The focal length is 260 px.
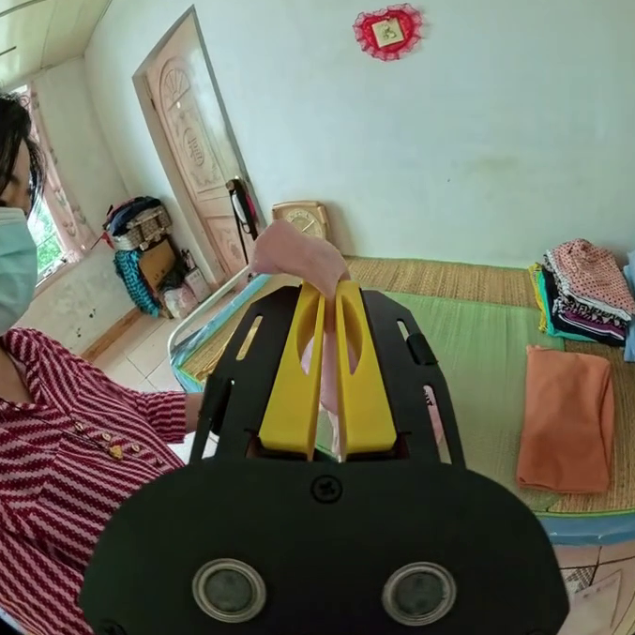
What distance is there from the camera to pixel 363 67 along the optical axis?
0.91m

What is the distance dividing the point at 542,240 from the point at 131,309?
4542mm

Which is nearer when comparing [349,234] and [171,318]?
[349,234]

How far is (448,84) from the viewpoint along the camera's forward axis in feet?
2.61

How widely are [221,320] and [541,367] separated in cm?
164.9

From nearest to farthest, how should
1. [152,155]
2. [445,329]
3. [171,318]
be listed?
[445,329] → [152,155] → [171,318]

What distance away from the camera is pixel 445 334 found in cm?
108.0

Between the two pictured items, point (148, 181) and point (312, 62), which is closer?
point (312, 62)

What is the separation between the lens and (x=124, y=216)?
2205 millimetres

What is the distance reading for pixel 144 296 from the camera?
116.22 inches

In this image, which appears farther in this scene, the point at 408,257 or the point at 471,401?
the point at 408,257

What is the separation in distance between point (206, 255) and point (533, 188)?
9.976 ft

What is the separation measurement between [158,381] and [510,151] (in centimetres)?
303.0

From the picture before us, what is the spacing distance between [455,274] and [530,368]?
0.72 m

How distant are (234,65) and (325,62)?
0.69 meters

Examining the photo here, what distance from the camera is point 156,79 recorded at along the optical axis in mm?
1547

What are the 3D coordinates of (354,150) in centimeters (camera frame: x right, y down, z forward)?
(20.0, -92.0, 126.5)

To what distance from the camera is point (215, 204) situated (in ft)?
7.35

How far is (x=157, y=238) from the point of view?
260.7cm

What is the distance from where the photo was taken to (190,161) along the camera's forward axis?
80.44 inches

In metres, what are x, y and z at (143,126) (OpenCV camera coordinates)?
(-1.868, -1.923, 1.926)

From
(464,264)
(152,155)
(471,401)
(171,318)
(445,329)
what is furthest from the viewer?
(171,318)

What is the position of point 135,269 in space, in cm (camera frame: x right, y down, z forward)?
(-217.6, -51.4, 268.1)
